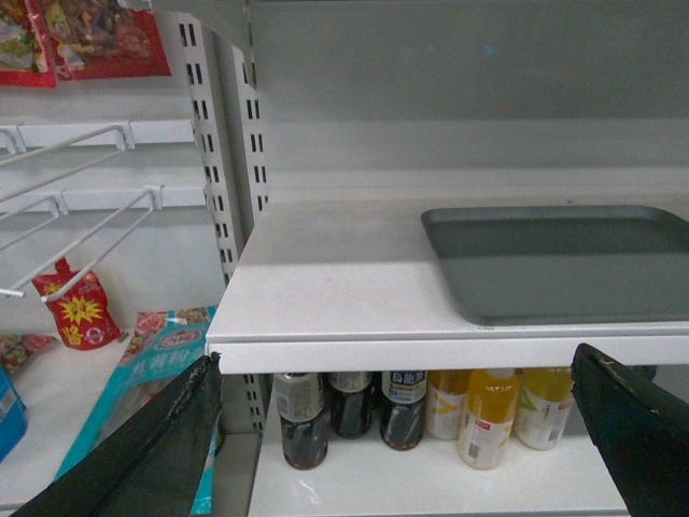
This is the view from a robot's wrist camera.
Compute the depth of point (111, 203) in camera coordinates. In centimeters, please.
66.6
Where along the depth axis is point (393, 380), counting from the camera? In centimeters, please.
56.9
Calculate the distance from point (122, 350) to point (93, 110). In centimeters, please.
39.3
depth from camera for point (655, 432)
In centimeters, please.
7.6
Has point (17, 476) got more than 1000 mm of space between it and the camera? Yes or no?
no
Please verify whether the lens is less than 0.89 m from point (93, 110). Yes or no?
yes
